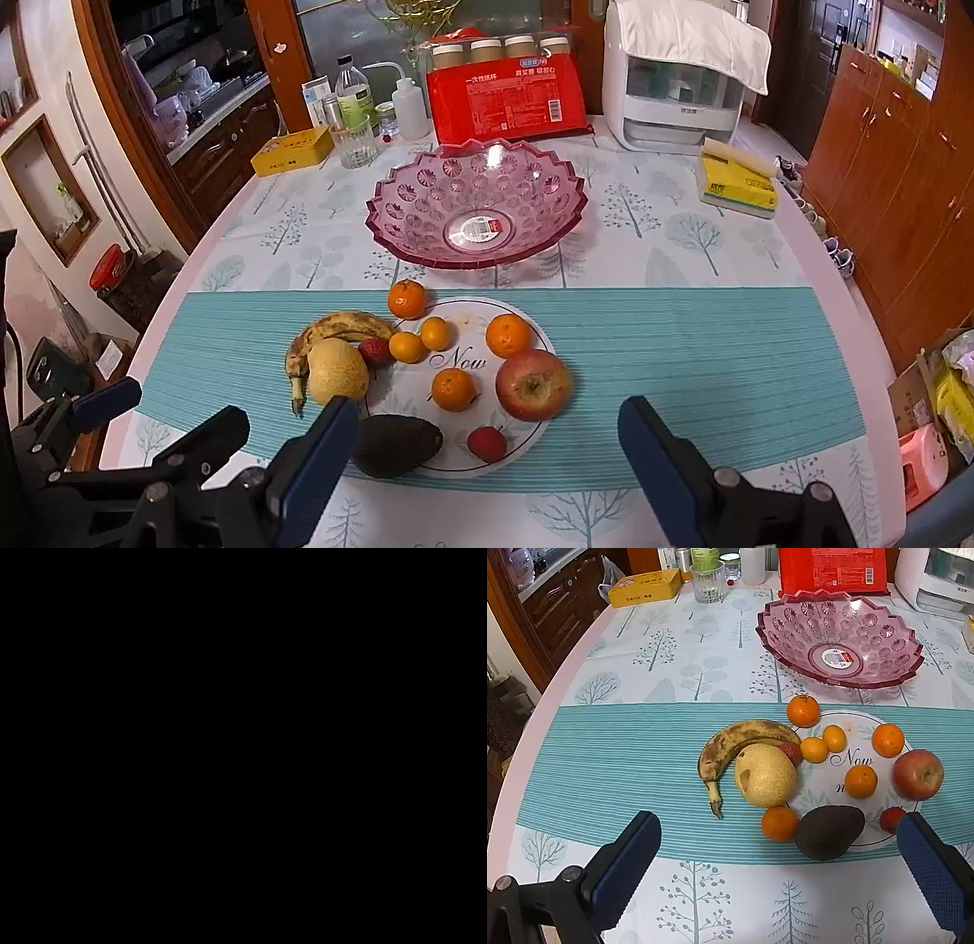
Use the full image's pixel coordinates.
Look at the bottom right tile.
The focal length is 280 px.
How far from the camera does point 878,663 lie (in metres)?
0.420

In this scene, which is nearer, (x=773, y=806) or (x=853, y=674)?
(x=773, y=806)

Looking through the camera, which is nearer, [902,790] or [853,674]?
[902,790]

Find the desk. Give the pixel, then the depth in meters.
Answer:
(603, 744), 0.405 meters

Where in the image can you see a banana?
(739, 740)

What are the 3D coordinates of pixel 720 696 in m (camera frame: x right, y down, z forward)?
(-0.017, -0.077, 0.431)

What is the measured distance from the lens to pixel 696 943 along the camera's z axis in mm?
249

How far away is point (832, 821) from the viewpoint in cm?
25.9

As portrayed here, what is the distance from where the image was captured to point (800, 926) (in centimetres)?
24.7

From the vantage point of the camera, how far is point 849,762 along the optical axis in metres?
0.345

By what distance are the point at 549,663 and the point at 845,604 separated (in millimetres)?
1365

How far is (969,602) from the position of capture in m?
0.447

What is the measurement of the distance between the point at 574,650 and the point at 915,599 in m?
0.832

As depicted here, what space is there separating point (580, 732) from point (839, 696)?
1.391 ft

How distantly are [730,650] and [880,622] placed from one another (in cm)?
29.0

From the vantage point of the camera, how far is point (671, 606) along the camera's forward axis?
0.611 m

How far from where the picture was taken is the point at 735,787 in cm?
34.6

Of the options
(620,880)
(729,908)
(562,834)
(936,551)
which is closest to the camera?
(620,880)

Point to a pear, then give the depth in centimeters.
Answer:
(766, 774), 28.0 centimeters

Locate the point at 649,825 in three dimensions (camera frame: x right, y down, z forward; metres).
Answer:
(-0.033, 0.031, 0.106)
